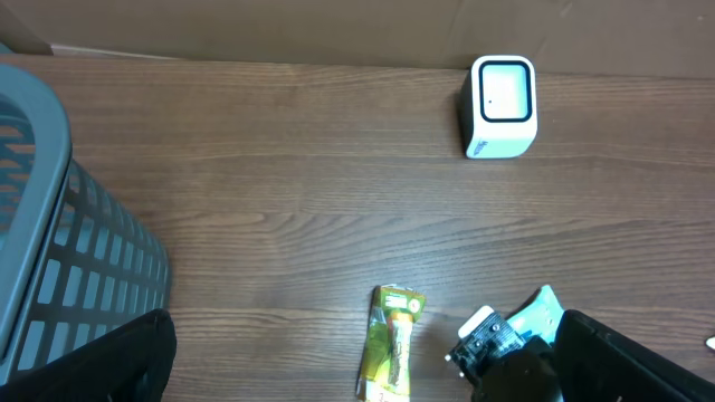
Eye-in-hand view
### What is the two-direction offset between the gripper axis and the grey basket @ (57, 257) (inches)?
Left 7.5in, then down 2.3in

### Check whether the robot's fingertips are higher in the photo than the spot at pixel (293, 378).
Yes

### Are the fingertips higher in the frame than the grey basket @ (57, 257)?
No

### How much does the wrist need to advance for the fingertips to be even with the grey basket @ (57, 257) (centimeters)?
11.7cm

